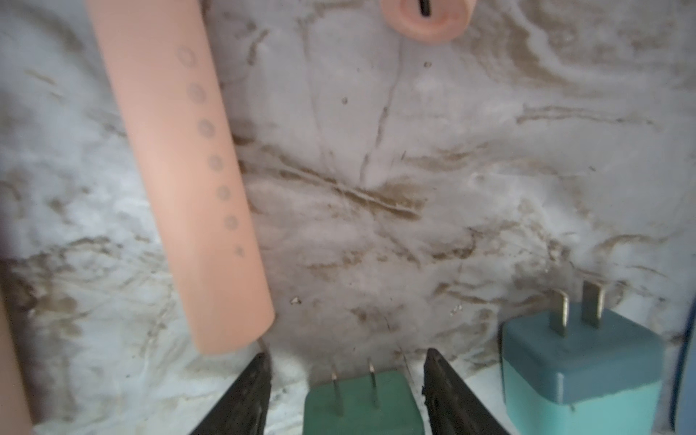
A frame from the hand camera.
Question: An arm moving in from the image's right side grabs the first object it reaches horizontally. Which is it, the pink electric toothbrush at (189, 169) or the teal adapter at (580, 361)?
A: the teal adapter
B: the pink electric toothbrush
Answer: A

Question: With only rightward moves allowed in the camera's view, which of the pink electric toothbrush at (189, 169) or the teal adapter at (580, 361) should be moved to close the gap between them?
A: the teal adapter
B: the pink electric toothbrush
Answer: B

